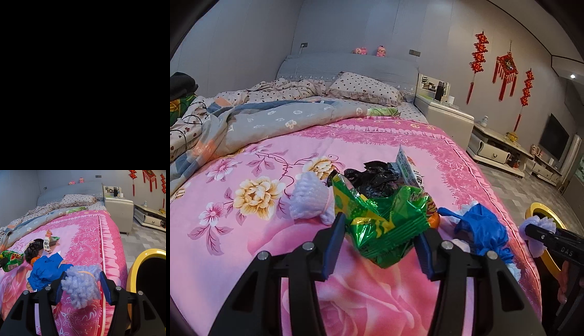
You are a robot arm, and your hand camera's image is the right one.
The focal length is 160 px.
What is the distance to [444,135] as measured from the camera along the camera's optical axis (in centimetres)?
67.3

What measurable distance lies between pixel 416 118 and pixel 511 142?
6.549 feet

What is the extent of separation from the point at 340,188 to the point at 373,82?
1.775 meters

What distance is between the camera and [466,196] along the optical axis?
1.023 feet

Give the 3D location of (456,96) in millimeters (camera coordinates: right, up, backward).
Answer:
(1227, 1238, -2012)

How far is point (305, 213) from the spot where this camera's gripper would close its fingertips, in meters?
0.122

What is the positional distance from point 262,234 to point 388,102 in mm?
1531

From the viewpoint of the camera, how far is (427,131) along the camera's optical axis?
0.677 m

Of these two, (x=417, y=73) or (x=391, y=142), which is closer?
(x=391, y=142)

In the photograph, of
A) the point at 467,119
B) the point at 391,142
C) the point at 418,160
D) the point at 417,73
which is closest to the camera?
the point at 418,160

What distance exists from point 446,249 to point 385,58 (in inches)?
90.92

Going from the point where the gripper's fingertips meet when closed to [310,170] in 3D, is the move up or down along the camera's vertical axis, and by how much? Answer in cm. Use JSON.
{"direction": "up", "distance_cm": 4.8}

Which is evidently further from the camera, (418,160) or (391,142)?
(391,142)

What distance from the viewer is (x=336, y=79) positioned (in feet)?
5.505

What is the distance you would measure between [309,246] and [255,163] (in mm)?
358

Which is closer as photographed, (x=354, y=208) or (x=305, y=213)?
(x=354, y=208)

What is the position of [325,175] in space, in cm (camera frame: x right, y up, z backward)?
(-10.7, 0.0, -31.7)

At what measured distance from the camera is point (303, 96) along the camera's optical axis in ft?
4.207

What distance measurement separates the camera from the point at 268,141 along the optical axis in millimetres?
408

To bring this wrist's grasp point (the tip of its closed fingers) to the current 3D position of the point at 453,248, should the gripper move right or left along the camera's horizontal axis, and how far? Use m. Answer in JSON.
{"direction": "right", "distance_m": 0.040}

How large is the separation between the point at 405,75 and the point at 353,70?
2.191 feet

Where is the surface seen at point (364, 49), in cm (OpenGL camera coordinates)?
(-17.4, 180.4, -173.8)

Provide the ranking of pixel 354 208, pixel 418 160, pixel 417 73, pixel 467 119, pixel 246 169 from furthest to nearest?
pixel 417 73
pixel 467 119
pixel 418 160
pixel 246 169
pixel 354 208

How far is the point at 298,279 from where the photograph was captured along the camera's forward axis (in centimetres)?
4.9

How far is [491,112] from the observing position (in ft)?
6.673

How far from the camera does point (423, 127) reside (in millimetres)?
714

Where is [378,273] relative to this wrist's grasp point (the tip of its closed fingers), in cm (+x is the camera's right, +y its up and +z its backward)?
(0.2, -7.8, -2.9)
